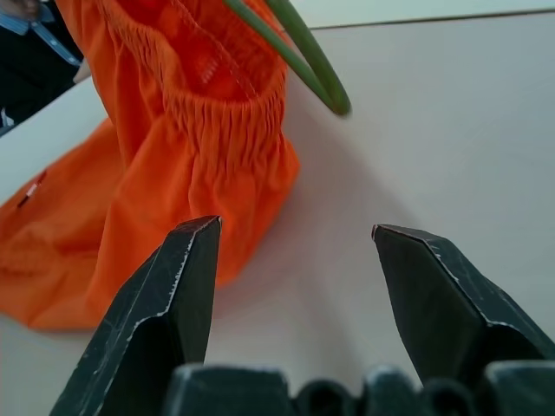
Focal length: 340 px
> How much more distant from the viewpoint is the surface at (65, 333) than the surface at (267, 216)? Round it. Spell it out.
one inch
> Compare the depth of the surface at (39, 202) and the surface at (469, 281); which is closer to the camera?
the surface at (469, 281)
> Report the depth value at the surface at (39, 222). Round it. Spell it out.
twelve inches
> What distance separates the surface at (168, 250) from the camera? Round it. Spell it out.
three inches
